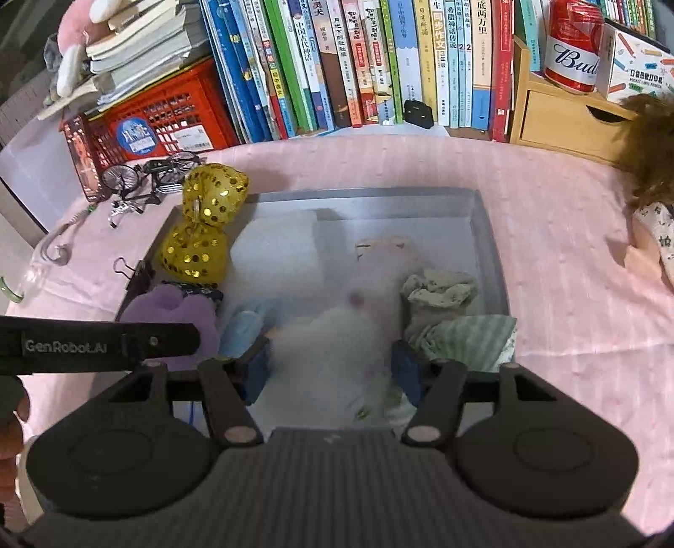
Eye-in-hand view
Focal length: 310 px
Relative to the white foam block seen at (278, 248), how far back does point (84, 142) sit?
16.6 cm
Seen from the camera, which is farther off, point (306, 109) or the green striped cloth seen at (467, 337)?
point (306, 109)
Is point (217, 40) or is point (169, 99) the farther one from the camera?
point (169, 99)
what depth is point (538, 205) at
25.8 cm
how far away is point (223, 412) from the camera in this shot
6.4 cm
